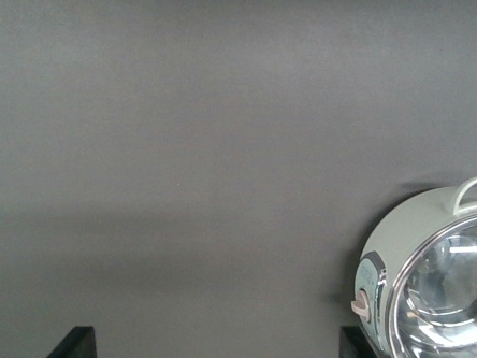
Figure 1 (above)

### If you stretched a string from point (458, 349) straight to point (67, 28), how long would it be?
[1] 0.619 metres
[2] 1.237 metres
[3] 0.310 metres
1

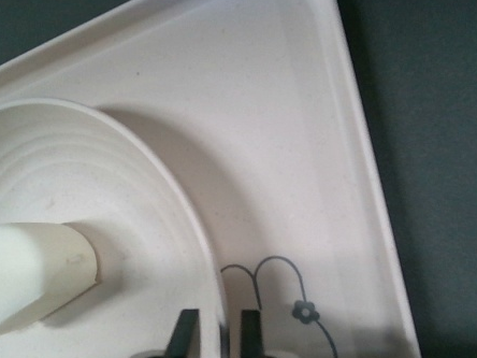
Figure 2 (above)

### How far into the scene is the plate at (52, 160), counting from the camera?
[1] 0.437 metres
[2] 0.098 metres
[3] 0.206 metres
3

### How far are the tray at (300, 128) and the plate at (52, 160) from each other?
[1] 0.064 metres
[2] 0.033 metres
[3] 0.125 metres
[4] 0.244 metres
3

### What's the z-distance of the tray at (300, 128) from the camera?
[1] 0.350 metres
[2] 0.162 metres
2

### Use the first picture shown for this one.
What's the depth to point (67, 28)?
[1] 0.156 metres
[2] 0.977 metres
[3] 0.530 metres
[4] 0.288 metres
3

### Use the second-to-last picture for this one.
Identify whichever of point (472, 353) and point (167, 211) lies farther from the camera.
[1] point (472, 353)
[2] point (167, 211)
2

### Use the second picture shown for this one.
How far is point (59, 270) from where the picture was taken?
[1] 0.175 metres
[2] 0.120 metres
1

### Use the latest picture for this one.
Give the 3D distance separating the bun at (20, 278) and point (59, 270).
0.015 metres.

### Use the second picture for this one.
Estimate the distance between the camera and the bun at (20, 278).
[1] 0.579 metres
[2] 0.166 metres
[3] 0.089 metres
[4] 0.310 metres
2

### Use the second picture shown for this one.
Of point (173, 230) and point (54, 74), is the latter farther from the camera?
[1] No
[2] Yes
2

